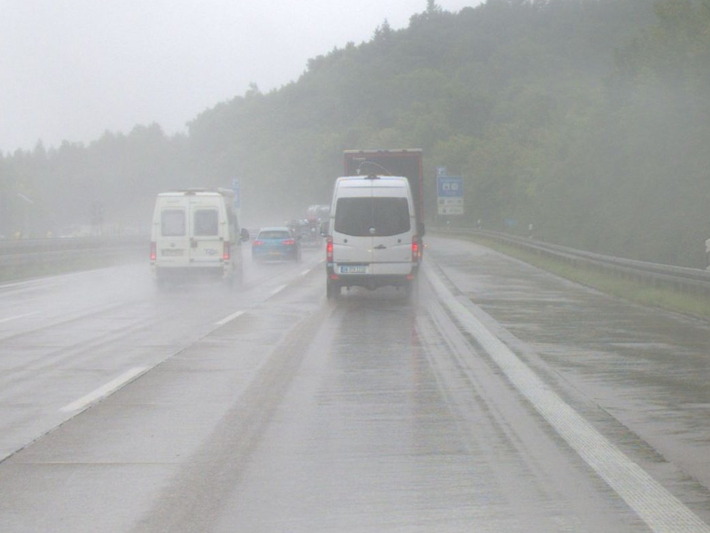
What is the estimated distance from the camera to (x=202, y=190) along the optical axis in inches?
2187

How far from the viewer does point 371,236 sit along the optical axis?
158ft

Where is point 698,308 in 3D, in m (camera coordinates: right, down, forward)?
(5.96, 0.72, 40.41)

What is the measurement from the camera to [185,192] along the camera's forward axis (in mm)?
55554

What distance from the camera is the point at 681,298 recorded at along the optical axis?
142ft

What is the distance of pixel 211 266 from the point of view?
5579cm

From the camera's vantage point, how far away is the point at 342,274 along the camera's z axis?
48008mm

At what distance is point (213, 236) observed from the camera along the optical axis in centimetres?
5552

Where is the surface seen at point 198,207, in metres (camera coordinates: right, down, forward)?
(-3.75, -1.40, 55.53)

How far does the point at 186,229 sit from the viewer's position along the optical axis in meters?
55.6

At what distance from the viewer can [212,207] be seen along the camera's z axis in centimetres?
5558
